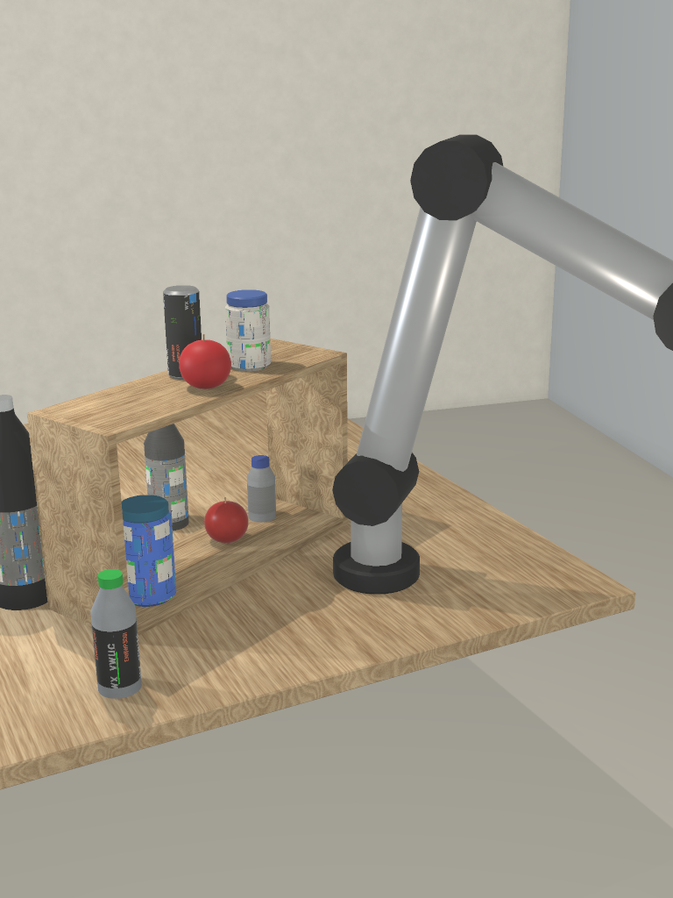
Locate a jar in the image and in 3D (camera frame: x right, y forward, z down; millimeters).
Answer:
[248, 330], at (-133, 1702, -179)

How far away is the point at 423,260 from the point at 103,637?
0.644 m

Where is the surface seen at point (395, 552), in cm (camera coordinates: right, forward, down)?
(8.9, 169.7, 15.6)

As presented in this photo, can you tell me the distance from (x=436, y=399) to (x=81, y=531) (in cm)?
393.7

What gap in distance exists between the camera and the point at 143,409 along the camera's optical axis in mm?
1558

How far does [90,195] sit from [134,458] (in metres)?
2.679

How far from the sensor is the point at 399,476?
1.635 meters

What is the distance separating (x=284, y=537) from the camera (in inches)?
72.61

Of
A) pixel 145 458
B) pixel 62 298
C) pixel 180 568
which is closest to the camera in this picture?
pixel 180 568

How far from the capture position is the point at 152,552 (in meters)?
1.590

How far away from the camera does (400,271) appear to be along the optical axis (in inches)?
201.28

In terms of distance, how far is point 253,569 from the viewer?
5.730ft

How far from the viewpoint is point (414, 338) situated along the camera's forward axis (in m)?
1.552

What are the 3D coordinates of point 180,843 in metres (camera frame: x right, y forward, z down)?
(-0.347, 2.499, 0.874)

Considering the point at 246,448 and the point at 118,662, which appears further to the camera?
the point at 246,448

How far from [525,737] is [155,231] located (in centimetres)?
279.4

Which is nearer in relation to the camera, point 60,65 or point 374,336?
point 60,65

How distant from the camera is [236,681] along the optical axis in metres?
1.456
